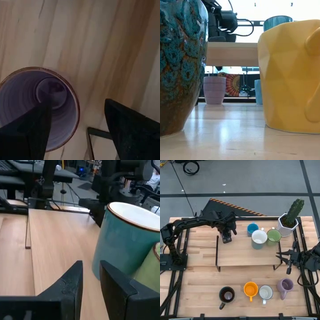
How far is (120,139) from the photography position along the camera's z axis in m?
0.084

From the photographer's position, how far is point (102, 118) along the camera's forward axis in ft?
0.774

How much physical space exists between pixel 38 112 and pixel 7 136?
1.51 inches

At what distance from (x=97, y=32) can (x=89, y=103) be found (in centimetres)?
11.2

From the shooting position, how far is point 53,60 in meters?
0.225

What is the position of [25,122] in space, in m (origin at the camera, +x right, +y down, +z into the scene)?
(-0.026, 0.020, 0.066)

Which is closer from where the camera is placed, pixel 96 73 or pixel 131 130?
pixel 131 130

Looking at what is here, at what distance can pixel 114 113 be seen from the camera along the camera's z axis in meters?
0.091

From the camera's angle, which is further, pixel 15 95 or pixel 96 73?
pixel 96 73

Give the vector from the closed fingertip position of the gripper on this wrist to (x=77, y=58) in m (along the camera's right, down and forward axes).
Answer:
(-0.005, -0.053, 0.117)

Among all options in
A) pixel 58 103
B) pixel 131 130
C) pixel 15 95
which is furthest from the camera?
pixel 58 103

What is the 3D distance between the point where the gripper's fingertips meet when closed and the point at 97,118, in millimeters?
135

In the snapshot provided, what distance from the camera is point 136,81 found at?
0.232m

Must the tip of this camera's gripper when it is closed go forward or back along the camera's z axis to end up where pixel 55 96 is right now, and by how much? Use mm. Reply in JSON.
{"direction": "forward", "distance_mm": 109}

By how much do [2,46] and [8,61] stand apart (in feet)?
0.088

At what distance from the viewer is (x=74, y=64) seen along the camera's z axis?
22.7cm

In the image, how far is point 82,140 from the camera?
0.238 metres

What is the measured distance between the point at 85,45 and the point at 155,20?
11.0 centimetres

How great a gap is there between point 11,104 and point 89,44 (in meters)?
0.146

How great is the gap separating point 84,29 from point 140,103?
14.6 cm

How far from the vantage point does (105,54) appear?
227mm

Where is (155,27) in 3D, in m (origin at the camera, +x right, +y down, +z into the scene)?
(0.113, -0.078, 0.226)

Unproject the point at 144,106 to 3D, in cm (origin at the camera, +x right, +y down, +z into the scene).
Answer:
(10.2, 4.2, 23.6)

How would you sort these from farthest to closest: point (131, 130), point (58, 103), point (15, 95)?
point (58, 103) → point (15, 95) → point (131, 130)

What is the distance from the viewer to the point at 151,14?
22.4cm

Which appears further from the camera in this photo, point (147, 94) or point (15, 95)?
point (147, 94)

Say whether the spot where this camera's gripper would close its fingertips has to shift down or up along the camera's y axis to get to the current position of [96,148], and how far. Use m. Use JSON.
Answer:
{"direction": "down", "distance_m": 0.094}
